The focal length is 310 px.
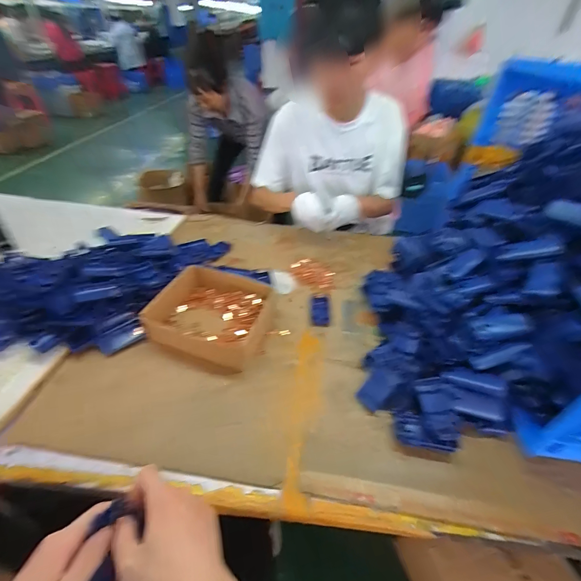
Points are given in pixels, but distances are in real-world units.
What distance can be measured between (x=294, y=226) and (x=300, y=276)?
0.27m

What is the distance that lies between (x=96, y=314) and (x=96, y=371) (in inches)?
4.29

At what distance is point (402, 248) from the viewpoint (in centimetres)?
83.1

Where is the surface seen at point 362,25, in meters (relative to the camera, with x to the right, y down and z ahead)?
(0.183, -0.670, 0.795)

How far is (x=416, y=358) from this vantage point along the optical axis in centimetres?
57.2

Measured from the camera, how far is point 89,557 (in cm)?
28.9

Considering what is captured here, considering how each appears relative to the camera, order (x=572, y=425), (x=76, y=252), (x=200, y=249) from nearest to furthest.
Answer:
1. (x=572, y=425)
2. (x=76, y=252)
3. (x=200, y=249)

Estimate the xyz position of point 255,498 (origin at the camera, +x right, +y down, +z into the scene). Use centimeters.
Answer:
(-5.0, 29.2, 44.2)

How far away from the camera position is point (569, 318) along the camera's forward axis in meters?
0.49

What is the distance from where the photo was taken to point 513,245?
23.99 inches

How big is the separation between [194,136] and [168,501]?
5.987 ft

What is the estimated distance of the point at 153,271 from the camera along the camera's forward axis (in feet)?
2.33

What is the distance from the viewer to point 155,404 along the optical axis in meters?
0.54

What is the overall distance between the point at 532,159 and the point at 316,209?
1.649 ft

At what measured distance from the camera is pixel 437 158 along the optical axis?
1.38 metres

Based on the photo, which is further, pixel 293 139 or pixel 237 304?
pixel 293 139

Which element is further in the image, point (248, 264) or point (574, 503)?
point (248, 264)

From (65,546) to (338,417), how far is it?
37.8 cm

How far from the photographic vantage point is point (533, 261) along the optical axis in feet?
1.88

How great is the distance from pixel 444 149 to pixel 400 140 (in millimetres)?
548

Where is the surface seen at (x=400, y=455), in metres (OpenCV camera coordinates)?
(0.171, 0.256, 0.489)

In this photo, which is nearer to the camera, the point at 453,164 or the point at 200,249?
the point at 200,249

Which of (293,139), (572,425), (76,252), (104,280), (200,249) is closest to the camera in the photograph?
(572,425)
